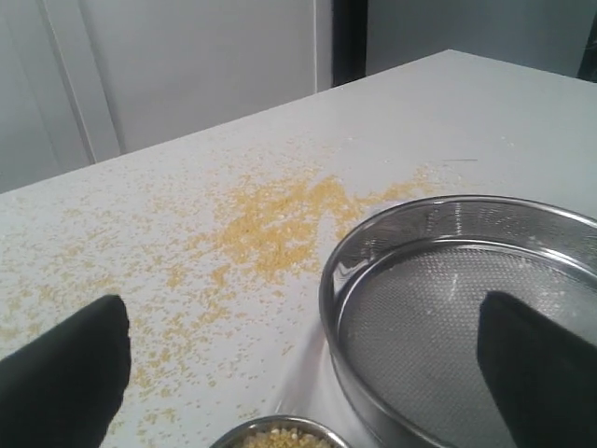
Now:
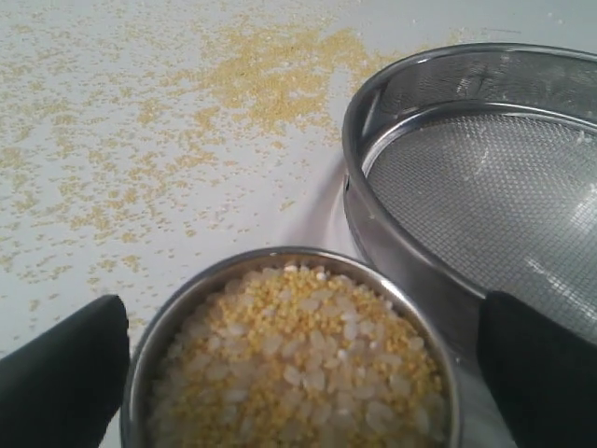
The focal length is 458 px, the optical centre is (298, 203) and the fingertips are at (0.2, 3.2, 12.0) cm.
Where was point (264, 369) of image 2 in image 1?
out of view
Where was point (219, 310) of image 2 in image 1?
out of view
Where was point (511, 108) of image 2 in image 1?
[463, 243]
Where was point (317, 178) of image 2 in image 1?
[310, 322]
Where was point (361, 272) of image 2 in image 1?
[321, 431]
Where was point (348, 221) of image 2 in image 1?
[332, 365]
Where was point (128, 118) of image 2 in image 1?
[159, 284]
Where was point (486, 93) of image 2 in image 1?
[440, 233]
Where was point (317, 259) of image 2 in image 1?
[292, 423]
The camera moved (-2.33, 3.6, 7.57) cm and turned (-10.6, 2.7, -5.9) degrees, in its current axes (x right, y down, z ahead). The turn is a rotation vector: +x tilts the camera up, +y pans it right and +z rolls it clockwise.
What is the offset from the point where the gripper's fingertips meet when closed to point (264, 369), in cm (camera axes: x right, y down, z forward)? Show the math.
Match in image 1: out of view, so can't triangulate
Estimated depth ≈ 9.6 cm
Right of the camera = (x - centre x) · depth / focal length = (264 - 298) · 9.6 / 458 = -0.7 cm
Down from the camera = (y - centre y) · depth / focal length = (369 - 203) · 9.6 / 458 = 3.5 cm
From the fingertips = (right, down, depth) - fingertips = (-0.7, 3.5, 9.6) - (0.2, 3.2, 12.0) = (-0.9, 0.3, -2.4) cm
If I closed now, would that point be between the fingertips? yes
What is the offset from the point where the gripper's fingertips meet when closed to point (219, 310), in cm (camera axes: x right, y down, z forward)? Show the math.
Match in image 1: out of view, so can't triangulate
Estimated depth ≈ 10.7 cm
Right of the camera = (x - centre x) · depth / focal length = (219 - 298) · 10.7 / 458 = -1.8 cm
Down from the camera = (y - centre y) · depth / focal length = (310 - 203) · 10.7 / 458 = 2.5 cm
From the fingertips = (right, down, depth) - fingertips = (-1.8, 2.5, 10.7) - (0.2, 3.2, 12.0) = (-2.0, -0.7, -1.3) cm
If I closed now, would that point be between the fingertips? maybe
